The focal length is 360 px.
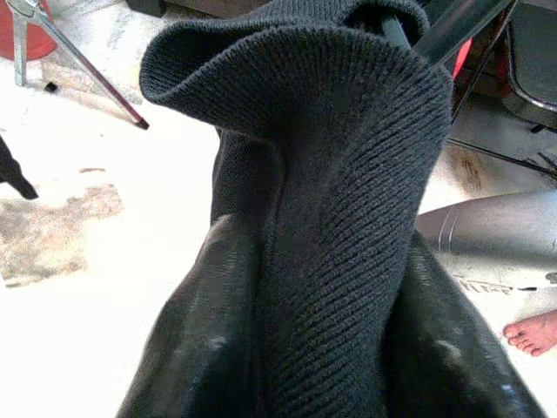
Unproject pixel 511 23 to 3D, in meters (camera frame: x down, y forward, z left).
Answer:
(-0.425, 0.810, -0.526)

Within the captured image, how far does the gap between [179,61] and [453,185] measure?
112.4cm

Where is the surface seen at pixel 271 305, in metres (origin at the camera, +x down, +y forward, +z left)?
(0.018, 0.066, 0.002)

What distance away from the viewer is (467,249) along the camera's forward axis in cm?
34.5

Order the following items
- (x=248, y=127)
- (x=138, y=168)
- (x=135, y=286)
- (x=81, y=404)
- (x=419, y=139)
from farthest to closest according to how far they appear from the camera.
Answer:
(x=138, y=168)
(x=135, y=286)
(x=81, y=404)
(x=248, y=127)
(x=419, y=139)

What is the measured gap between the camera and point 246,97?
68 mm

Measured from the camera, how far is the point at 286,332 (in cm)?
6.0

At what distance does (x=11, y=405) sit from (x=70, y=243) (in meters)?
0.337

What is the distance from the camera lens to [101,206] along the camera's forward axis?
0.889 m

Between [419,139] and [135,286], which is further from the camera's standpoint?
[135,286]

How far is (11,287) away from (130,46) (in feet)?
2.649

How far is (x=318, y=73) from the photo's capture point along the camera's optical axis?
61mm

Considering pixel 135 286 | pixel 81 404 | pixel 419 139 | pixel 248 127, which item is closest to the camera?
pixel 419 139

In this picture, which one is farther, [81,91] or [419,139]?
[81,91]

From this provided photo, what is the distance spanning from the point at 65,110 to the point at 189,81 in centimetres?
114.4

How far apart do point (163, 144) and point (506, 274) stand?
899mm

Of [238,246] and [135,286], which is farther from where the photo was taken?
[135,286]

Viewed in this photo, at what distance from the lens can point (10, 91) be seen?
1006 mm

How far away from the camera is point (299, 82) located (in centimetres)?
6.4

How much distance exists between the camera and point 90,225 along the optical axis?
865 mm

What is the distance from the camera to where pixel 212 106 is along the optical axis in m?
0.071

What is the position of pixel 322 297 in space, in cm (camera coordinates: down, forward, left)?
(1.4, 5.7, -0.6)

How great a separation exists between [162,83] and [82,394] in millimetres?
843
